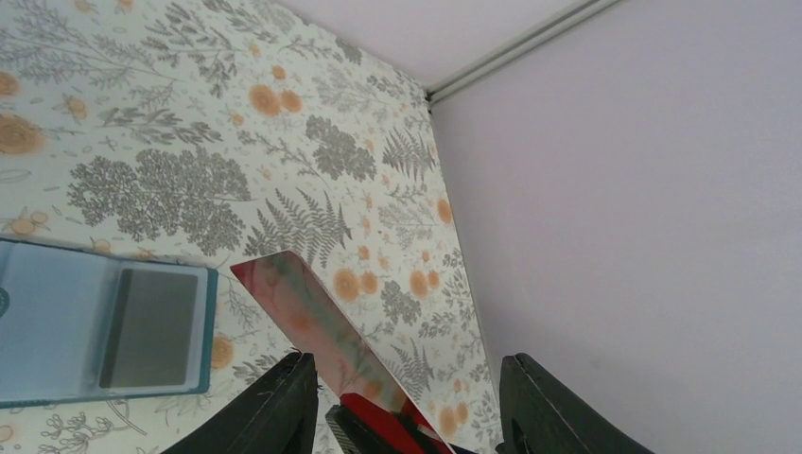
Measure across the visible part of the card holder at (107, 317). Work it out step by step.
True size ≈ 10.0 cm
Edge pixels: (108, 256), (108, 398)
Size in pixels = 398 − 256 = 142 px
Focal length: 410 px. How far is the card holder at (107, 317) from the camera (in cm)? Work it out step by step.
Depth = focal length × true size ÷ size in pixels = 410 × 10.0 ÷ 142 = 28.9 cm
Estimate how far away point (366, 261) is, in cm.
53.8
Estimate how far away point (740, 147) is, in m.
0.56
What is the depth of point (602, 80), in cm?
67.2
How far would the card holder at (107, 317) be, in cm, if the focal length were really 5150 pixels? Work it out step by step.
Depth = focal length × true size ÷ size in pixels = 5150 × 10.0 ÷ 142 = 362.7 cm
